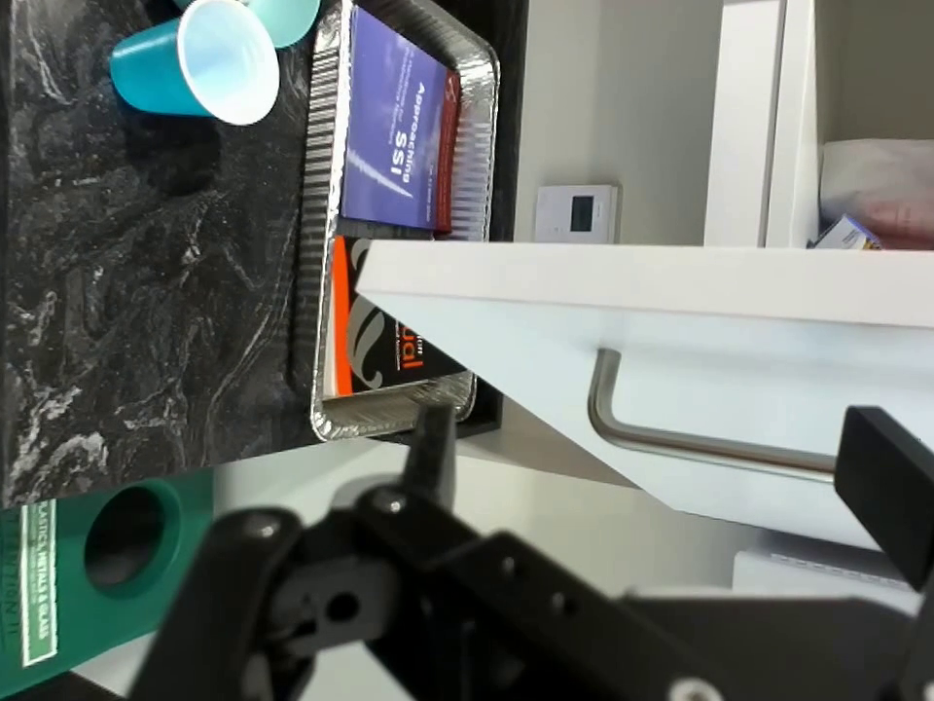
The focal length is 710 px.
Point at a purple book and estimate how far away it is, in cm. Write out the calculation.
Position in the image: (404, 89)
Endpoints: (396, 224), (406, 39)
Apparent size = sqrt((406 - 396)^2 + (224 - 39)^2) = 185 px
Real size: about 22.3 cm
Distance = focal length * real size / apparent size = 710 * 22.3 / 185 = 85.6 cm
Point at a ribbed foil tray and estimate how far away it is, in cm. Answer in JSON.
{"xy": [377, 412], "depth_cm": 87.7}
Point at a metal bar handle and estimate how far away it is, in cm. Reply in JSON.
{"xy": [793, 463], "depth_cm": 19.8}
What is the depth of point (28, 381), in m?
0.593
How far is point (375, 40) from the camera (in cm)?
82.0
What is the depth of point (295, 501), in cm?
100.3
